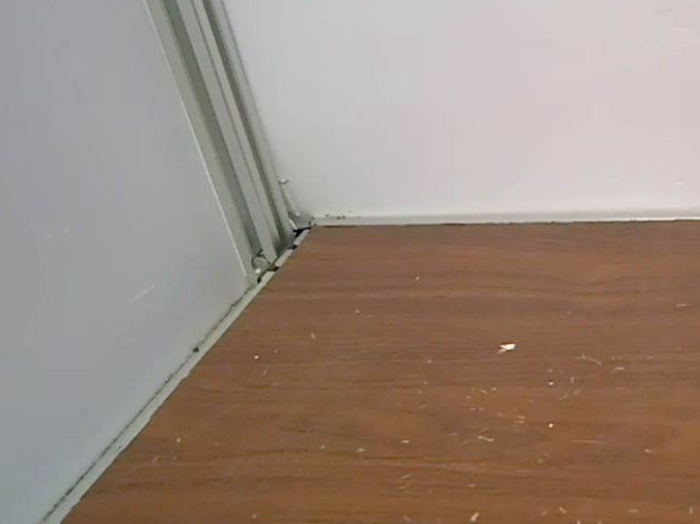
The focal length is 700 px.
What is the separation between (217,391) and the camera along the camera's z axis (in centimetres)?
38.8

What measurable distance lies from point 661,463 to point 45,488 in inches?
11.52

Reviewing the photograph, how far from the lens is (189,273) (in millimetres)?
494

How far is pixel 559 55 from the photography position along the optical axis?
0.44 m

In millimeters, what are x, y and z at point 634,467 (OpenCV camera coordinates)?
(111, 77, 256)

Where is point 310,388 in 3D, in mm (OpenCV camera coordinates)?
(-16, 60, 366)

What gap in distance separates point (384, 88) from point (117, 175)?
0.17 m

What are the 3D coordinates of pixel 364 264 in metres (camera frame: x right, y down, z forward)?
(0.013, 0.003, 0.465)

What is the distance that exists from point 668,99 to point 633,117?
0.03m

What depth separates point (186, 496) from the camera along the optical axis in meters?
0.32

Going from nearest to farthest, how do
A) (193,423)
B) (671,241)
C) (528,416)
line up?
(528,416)
(193,423)
(671,241)

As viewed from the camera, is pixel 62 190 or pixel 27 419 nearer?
pixel 27 419

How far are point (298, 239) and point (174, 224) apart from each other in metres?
0.10

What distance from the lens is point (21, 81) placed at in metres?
0.41

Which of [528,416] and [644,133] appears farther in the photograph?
[644,133]

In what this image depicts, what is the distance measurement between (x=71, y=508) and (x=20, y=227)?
0.13 metres

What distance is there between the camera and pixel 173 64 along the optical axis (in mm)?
492

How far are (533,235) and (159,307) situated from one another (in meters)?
0.23

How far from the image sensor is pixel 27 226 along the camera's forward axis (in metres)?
0.41

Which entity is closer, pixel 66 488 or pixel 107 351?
pixel 66 488

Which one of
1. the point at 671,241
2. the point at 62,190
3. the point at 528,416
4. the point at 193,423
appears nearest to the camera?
the point at 528,416

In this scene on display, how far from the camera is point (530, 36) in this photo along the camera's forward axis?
444mm

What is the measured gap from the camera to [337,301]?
1.421ft
